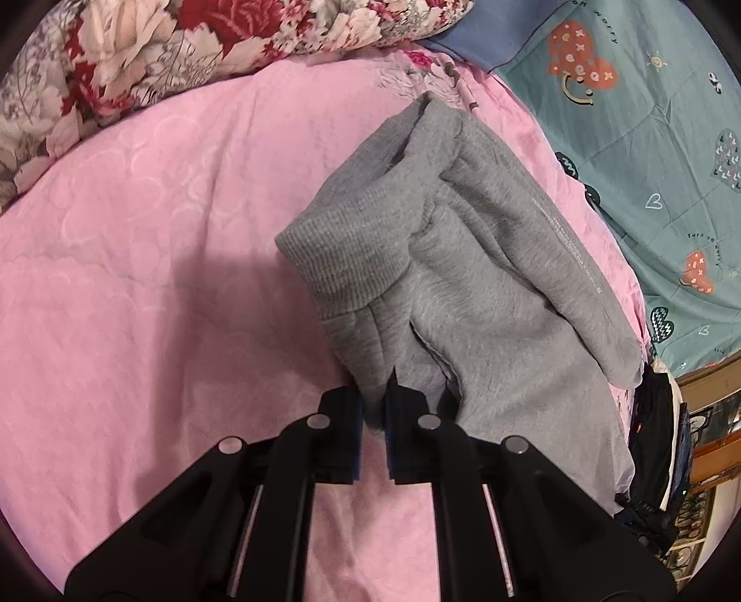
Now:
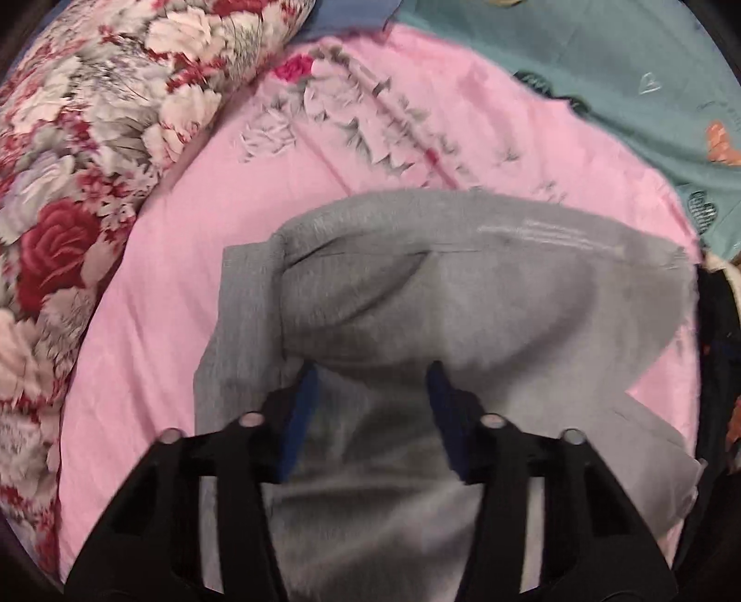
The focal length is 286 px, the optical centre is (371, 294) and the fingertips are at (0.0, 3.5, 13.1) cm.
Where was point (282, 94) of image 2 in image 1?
[410, 68]
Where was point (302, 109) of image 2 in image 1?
[423, 84]
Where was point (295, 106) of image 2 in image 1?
[421, 79]
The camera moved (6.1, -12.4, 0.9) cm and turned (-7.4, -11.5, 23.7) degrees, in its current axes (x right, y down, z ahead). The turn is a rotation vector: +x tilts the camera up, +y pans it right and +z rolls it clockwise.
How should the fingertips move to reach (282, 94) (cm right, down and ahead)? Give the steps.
In image 1: (410, 68)
Lens distortion: too large to triangulate
Depth: about 22.3 cm
Right of the camera: about -8.8 cm
Down from the camera: about -19.9 cm
From the fingertips = (right, down, depth) - fingertips = (-8.8, -19.9, 22.3) - (0.0, 3.5, 13.1) = (-8.8, -23.4, 9.2) cm
Between the fingers? no
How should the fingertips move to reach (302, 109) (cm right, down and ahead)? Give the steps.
In image 1: (423, 84)
Lens distortion: too large to triangulate
Depth: about 22.0 cm
Right of the camera: about -6.4 cm
Down from the camera: about -17.2 cm
From the fingertips = (right, down, depth) - fingertips = (-6.4, -17.2, 22.0) - (0.0, 3.5, 13.1) = (-6.4, -20.7, 8.9) cm
Between the fingers? no
